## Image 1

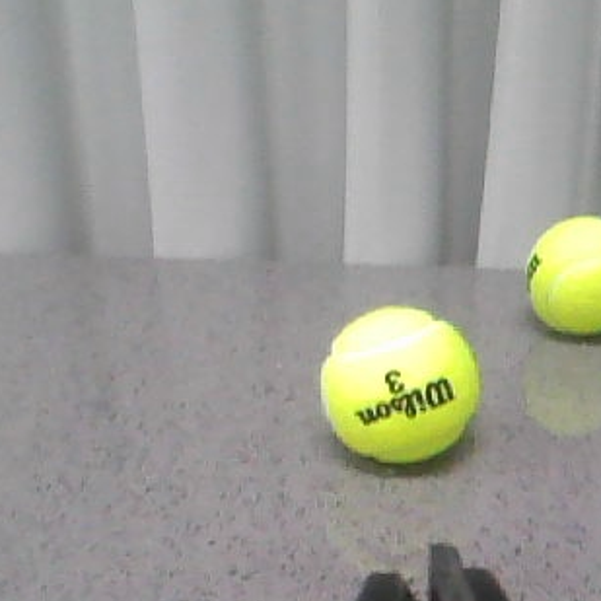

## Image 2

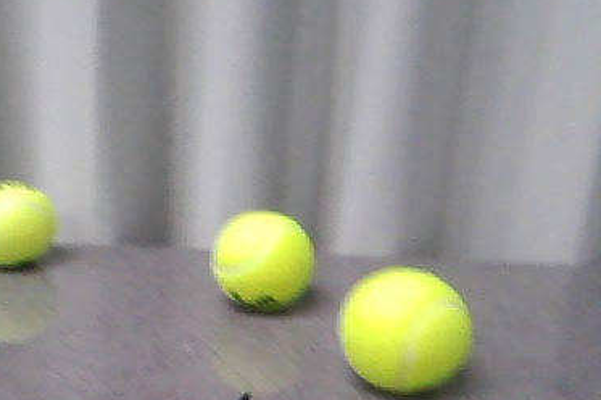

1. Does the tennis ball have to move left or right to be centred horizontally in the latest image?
Left
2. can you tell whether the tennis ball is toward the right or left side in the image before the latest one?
Right
